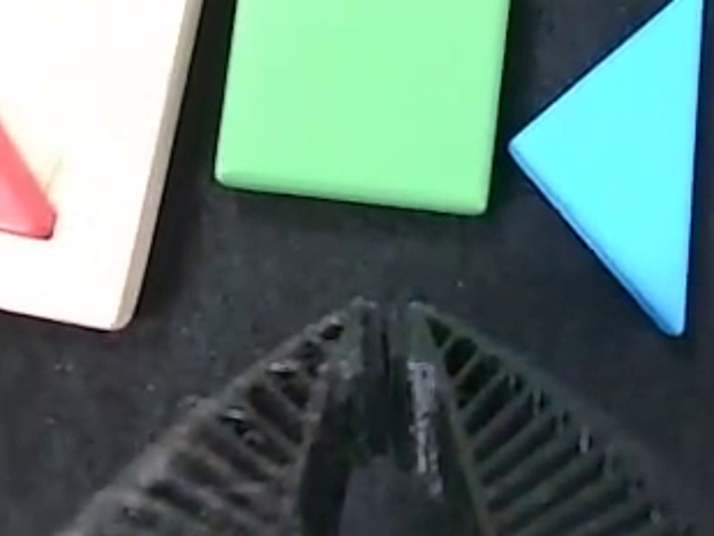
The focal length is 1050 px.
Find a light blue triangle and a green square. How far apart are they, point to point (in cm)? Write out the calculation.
Light blue triangle: pixel (634, 155), depth ≈ 14.5 cm
Green square: pixel (363, 63), depth ≈ 14.2 cm
Difference in the image plane ≈ 3.9 cm
Depth difference = 14.5 − 14.2 = 0.3 cm
Straight-line distance = √(difference in the image plane² + depth difference²) = √(3.9² + 0.3²) = 3.9 cm
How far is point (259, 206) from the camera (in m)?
0.149
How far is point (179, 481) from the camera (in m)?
0.102
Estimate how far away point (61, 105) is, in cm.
14.6
